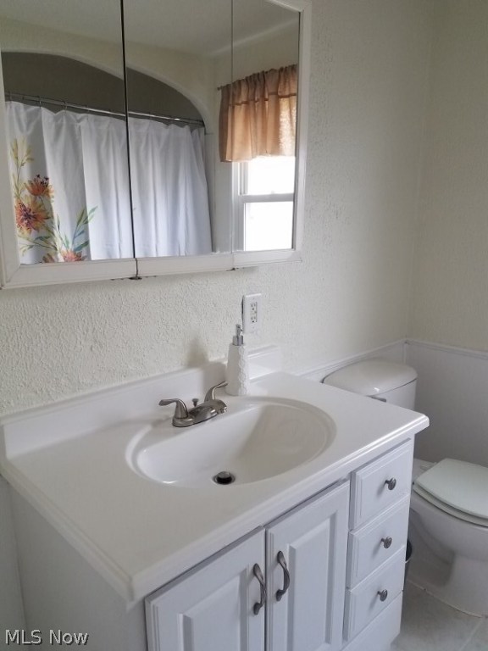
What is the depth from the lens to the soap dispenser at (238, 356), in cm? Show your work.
Edges: (238, 324), (236, 396)
True span parallel to the image plane ≈ 22.1 cm
Span in pixels = √((238 - 236)² + (396 - 324)²) = 72 px
Focal length ≈ 490 px
Distance = focal length · true span / span in pixels = 490 · 22.1 / 72 = 150.4 cm
